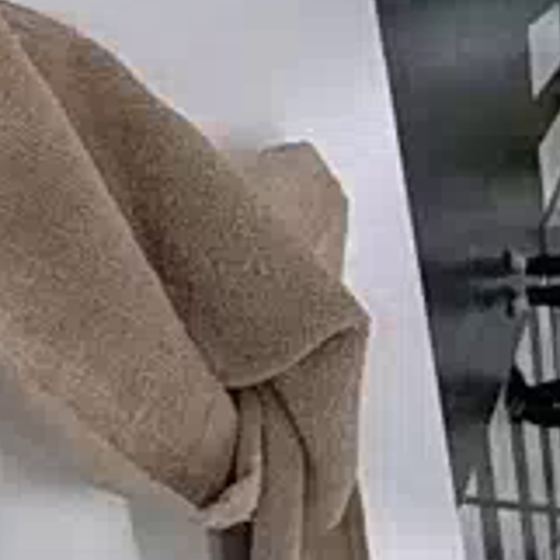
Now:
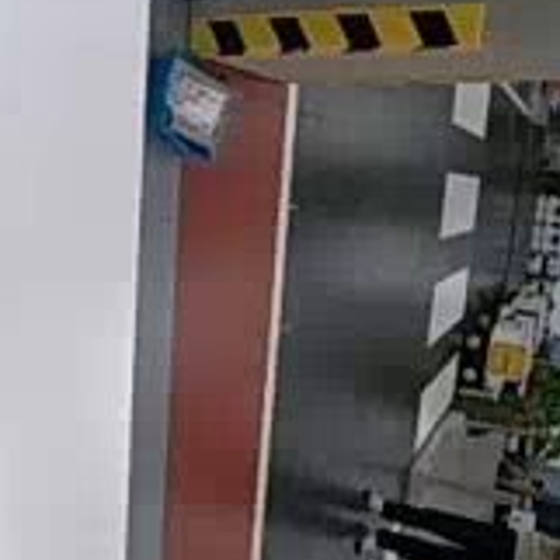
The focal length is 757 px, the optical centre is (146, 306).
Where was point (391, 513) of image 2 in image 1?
[537, 267]
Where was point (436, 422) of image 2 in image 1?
[559, 178]
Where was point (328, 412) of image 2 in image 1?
[451, 175]
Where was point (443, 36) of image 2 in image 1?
out of view
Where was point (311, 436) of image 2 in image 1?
[440, 202]
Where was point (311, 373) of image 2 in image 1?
[425, 137]
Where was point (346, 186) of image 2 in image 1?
out of view
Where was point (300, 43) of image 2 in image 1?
out of view
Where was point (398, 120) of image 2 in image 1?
out of view
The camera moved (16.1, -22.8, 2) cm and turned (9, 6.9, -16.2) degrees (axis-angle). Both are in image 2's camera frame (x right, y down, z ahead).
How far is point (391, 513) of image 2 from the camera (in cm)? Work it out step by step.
In image 1: (537, 267)
Lens distortion: small
Corrected for the turn = (537, 267) rotated by (-9, -6.9, 16.2) degrees = (413, 478)
Shift in y = 478 - 513 = -35 px
Pixels from centre = 478 - 306 = 172 px
Depth = (focal length * move down - pixels from centre * move ahead) / shift = (757 * (-22.8) - 172 * 2) / (-35) = (-17259.6 - 344) / (-35) = -17603.6 / (-35) = 503.0 cm
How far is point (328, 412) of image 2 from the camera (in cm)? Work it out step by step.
In image 1: (451, 175)
Lens distortion: small
Corrected for the turn = (451, 175) rotated by (-9, -6.9, 16.2) degrees = (356, 370)
Shift in y = 370 - 412 = -42 px
Pixels from centre = 370 - 306 = 64 px
Depth = (focal length * move down - pixels from centre * move ahead) / shift = (757 * (-22.8) - 64 * 2) / (-42) = (-17259.6 - 128) / (-42) = -17387.6 / (-42) = 414.0 cm
